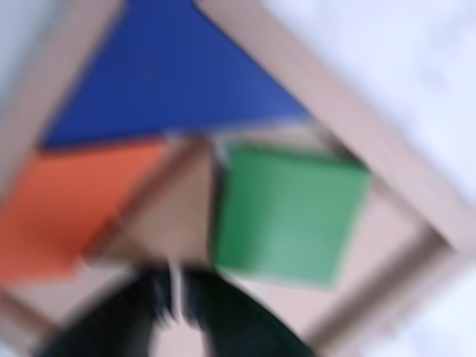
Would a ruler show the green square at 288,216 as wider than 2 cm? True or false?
True.
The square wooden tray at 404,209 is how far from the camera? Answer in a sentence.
I'd say 11.6 cm.
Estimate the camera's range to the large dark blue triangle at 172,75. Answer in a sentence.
The depth is 9.7 cm.
